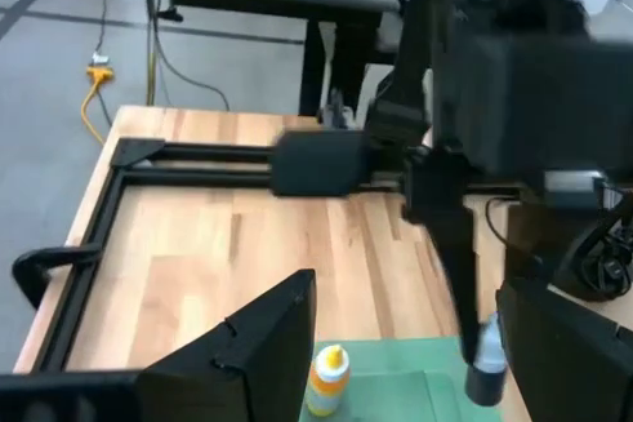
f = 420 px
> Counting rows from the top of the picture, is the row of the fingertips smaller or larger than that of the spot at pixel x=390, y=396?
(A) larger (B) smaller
B
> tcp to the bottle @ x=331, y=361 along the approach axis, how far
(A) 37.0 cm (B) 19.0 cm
B
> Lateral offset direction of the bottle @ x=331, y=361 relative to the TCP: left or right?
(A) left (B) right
A
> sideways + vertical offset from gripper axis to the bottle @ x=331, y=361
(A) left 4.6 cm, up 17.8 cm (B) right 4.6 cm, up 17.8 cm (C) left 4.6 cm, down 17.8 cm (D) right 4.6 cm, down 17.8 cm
C
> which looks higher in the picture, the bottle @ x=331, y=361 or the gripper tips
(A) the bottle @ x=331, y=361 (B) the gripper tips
B
